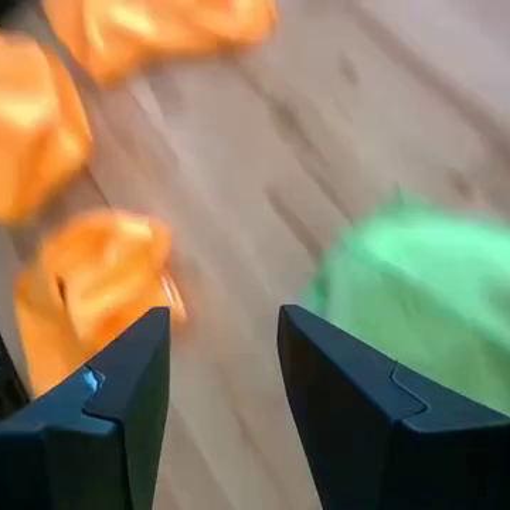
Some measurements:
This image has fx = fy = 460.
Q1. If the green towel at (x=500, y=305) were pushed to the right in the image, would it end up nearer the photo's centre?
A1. No

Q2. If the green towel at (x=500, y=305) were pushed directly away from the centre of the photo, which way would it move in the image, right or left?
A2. Right

